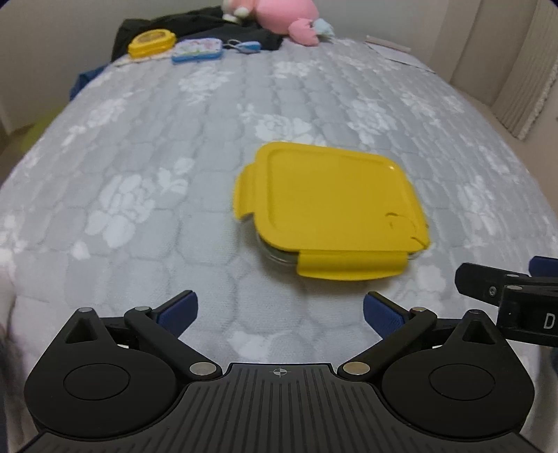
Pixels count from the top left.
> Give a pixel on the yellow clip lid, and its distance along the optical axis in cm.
(x=331, y=206), 26 cm
